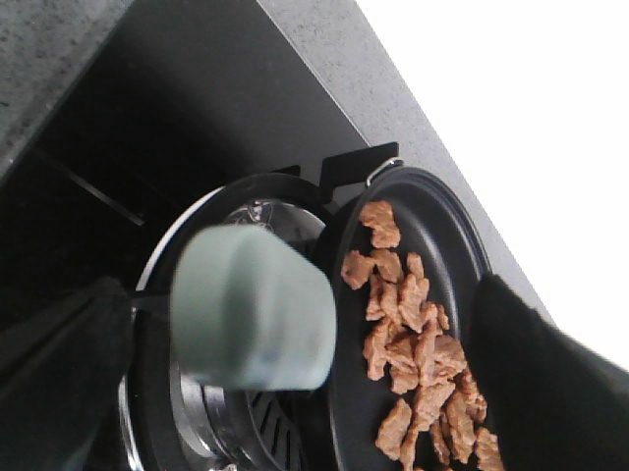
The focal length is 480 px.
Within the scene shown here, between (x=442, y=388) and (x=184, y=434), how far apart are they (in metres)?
0.120

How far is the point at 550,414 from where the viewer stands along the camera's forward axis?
7.7 cm

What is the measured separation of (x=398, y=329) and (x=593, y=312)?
0.603m

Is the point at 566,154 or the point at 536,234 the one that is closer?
the point at 566,154

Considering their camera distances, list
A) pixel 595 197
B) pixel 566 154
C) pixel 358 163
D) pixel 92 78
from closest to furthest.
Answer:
pixel 92 78 → pixel 358 163 → pixel 566 154 → pixel 595 197

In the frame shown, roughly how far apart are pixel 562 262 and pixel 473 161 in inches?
8.54

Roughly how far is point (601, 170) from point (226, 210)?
1.286 feet

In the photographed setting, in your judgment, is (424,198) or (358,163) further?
(358,163)

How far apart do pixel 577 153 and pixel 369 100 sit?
8.37 inches

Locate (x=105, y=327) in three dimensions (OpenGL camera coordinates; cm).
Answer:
(-3.7, -2.0, -8.6)

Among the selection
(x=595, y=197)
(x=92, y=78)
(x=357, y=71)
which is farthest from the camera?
(x=595, y=197)

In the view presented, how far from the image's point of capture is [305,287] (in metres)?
0.107

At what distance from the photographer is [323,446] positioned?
0.500 feet

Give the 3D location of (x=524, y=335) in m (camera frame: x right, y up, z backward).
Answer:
(0.036, -0.021, -0.084)

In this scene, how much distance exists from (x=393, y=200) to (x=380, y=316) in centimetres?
5.6

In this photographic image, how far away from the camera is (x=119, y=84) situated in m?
0.203

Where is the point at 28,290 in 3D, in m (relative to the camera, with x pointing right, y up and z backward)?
(-0.098, -0.026, -0.165)

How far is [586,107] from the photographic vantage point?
402mm

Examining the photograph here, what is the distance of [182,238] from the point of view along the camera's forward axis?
0.659 ft

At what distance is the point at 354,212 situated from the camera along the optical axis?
0.178 m

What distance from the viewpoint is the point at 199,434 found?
0.194 metres

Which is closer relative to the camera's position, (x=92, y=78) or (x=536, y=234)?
(x=92, y=78)

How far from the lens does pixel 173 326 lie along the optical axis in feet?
0.267
